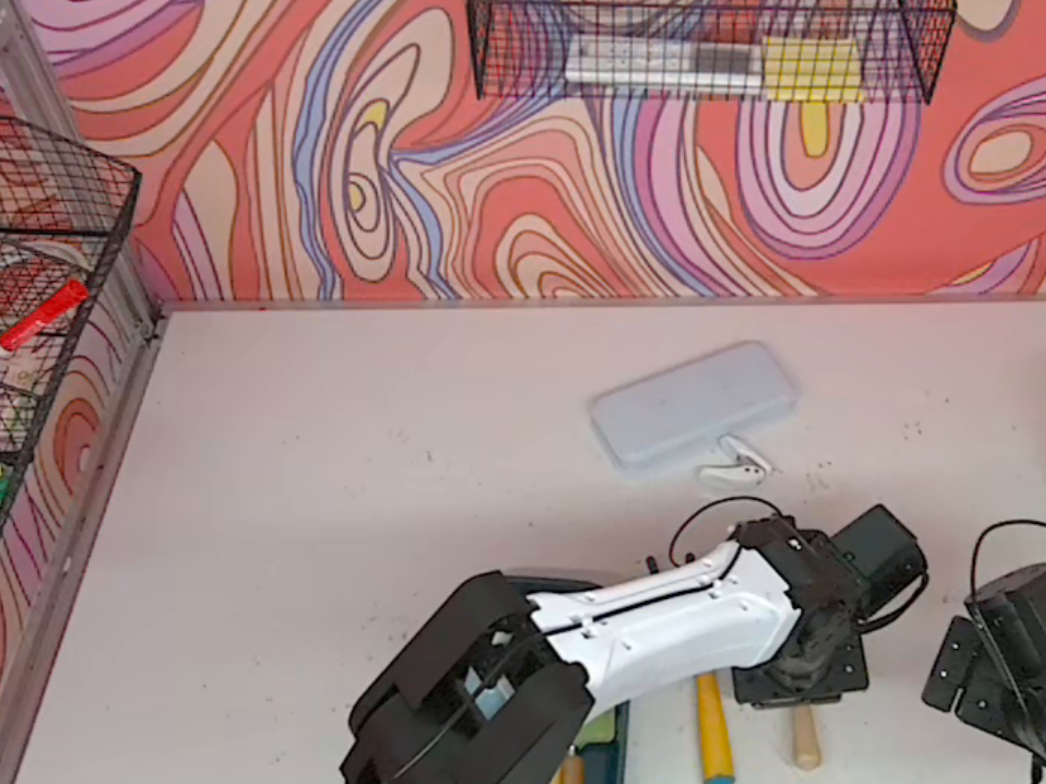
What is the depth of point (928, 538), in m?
0.76
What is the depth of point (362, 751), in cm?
56.7
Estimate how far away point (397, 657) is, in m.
0.57
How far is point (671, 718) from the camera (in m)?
0.93
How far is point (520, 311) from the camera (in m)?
1.27
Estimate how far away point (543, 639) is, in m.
0.55
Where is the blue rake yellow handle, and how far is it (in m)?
(719, 771), 0.877 m
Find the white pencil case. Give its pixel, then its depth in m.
(678, 409), 1.124 m
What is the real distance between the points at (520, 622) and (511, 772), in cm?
7.5
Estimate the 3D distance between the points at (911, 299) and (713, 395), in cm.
30.1
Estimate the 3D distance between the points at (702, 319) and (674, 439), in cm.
23.9
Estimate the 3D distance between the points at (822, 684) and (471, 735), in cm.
36.0
